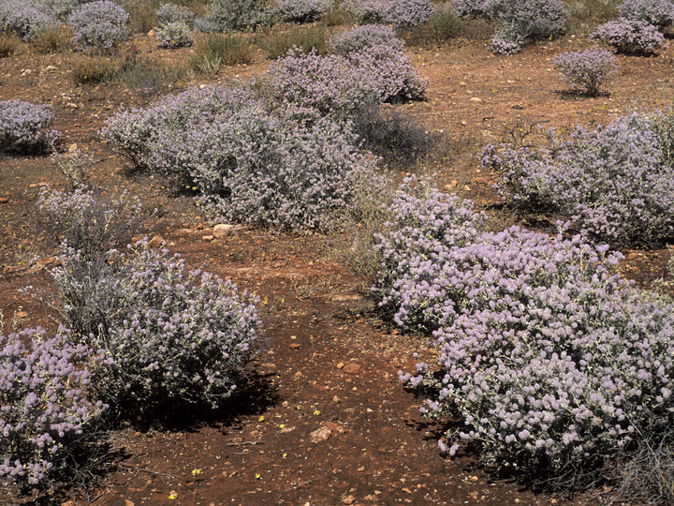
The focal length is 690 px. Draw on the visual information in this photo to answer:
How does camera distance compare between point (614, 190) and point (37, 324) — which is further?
point (614, 190)

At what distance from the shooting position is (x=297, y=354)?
4.63 meters

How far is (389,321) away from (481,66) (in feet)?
27.7

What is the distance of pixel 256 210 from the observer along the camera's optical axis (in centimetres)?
691

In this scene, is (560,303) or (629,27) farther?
(629,27)

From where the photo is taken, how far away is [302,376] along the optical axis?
4377 millimetres

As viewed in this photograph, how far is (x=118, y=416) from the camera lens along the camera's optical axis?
3.84m

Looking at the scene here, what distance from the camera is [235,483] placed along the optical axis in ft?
11.1

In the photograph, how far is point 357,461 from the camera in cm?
350

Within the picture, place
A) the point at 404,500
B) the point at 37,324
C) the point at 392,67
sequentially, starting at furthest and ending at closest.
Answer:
the point at 392,67, the point at 37,324, the point at 404,500

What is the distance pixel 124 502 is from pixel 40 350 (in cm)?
89

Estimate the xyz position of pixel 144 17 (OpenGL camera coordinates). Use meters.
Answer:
(-4.37, 5.34, -15.72)

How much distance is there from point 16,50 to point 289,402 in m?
12.4

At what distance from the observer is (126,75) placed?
11889 millimetres

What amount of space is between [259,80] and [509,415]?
7.96 meters

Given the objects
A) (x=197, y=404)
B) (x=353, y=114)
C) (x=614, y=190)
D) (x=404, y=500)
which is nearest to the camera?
(x=404, y=500)

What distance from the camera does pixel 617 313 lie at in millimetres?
3369

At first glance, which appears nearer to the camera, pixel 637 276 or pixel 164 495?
pixel 164 495

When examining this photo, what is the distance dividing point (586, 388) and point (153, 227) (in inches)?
198

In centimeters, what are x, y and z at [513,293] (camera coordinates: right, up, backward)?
(98, -23, -387)

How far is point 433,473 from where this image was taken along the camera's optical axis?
3371mm

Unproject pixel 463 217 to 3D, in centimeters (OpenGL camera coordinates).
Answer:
(90, 25, -495)

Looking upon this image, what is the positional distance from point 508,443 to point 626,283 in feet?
3.79
